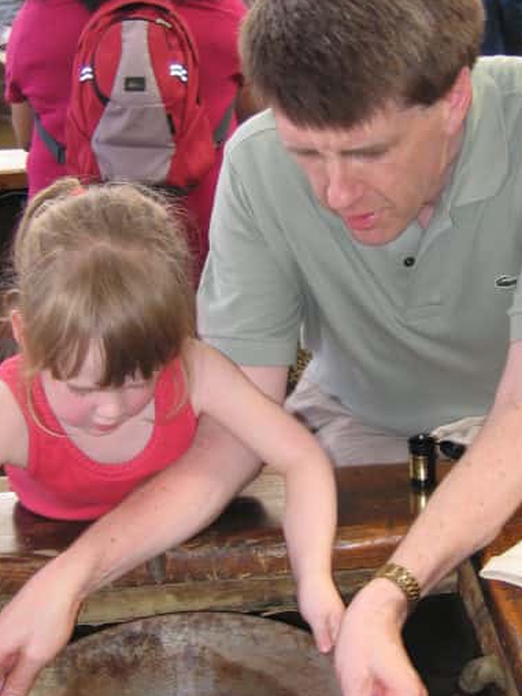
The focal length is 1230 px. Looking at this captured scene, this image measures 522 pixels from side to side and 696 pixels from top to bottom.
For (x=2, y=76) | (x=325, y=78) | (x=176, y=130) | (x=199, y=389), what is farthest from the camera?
(x=2, y=76)

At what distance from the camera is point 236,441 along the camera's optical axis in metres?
1.70

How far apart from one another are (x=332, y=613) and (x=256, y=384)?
1.45 ft

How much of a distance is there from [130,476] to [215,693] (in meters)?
0.33

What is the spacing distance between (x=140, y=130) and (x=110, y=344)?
1.38 meters

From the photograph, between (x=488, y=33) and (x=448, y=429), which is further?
(x=488, y=33)

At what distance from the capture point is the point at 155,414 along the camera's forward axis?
1752mm

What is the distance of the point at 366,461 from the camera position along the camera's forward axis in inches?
78.2

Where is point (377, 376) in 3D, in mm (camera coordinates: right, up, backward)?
(185, -45, -1948)

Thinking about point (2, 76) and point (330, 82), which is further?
point (2, 76)

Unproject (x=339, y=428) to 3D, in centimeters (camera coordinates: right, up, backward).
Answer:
(13, -13, -206)

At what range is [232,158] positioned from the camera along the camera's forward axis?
1822 mm

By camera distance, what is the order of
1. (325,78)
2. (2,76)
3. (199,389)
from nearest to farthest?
(325,78)
(199,389)
(2,76)

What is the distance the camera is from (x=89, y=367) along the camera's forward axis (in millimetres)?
1515

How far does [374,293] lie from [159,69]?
115 cm

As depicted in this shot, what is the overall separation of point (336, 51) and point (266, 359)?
555mm

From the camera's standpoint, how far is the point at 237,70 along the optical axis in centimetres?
314

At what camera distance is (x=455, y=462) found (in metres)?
1.70

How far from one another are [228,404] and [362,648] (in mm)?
464

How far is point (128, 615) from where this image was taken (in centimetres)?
183

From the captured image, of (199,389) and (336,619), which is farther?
(199,389)

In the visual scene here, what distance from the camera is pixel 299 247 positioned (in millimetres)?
1800

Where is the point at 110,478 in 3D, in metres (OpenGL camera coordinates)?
(-0.21, -0.18, -1.74)
